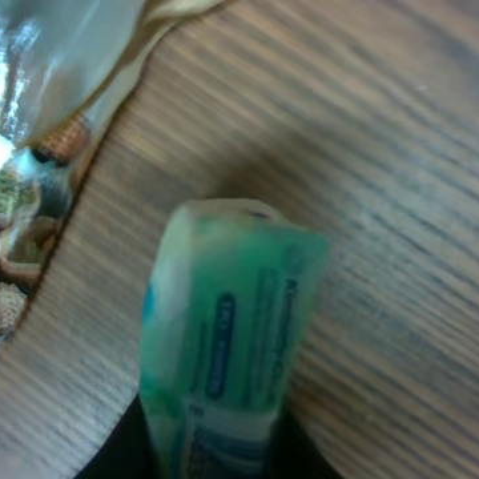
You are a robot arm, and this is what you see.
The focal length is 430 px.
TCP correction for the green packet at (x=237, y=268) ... 0cm right, then 4cm up
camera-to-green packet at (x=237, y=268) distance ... 7cm
